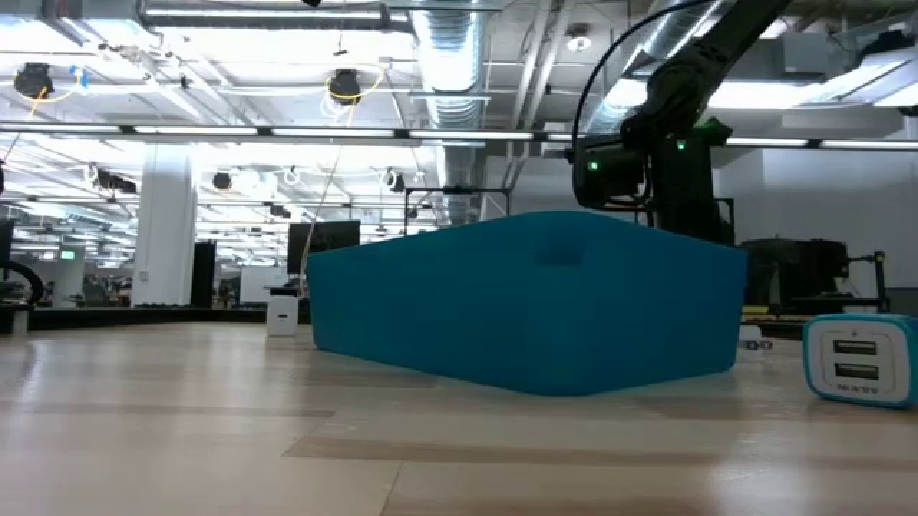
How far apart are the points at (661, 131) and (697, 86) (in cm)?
6.5
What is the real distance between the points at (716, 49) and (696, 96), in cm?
5.3
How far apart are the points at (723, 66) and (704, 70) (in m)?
0.016
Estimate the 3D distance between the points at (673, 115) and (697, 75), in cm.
4.0
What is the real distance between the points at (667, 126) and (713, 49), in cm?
7.9
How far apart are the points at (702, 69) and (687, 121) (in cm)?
5.1
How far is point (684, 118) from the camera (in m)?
0.464
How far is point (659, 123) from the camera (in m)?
0.488
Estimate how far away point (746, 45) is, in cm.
46.2
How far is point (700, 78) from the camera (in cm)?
44.2
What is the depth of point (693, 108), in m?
0.447
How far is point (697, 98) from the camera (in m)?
0.441
